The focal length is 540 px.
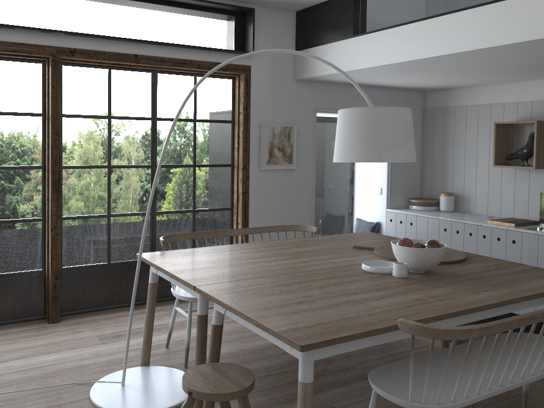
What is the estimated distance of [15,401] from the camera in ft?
10.2

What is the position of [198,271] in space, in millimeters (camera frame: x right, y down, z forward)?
(-419, 386, 3112)

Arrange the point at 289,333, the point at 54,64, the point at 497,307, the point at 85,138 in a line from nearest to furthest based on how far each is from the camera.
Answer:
1. the point at 289,333
2. the point at 497,307
3. the point at 54,64
4. the point at 85,138

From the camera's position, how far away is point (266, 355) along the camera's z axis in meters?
3.87

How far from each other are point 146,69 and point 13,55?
3.66 feet

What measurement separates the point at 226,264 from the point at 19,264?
81.7 inches

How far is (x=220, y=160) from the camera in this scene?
527 centimetres

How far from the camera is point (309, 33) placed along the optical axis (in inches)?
205

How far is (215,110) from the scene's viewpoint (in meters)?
5.18

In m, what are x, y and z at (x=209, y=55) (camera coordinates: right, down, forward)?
(-0.58, -1.38, 4.93)

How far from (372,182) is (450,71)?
6.72 feet

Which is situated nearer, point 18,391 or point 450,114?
point 18,391

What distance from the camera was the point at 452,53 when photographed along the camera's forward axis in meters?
3.85

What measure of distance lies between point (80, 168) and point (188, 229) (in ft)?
3.84

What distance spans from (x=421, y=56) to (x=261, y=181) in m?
2.01

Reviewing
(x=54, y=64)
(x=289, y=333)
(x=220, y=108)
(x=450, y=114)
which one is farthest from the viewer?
(x=450, y=114)

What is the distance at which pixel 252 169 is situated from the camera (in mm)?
5306

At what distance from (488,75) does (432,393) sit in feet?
11.9

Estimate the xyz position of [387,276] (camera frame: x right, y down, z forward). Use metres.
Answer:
(0.65, 0.40, 3.09)

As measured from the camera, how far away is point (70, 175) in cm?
451

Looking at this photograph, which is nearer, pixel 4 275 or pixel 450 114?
pixel 4 275

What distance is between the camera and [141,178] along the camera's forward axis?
485 centimetres

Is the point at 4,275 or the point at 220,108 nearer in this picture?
the point at 4,275
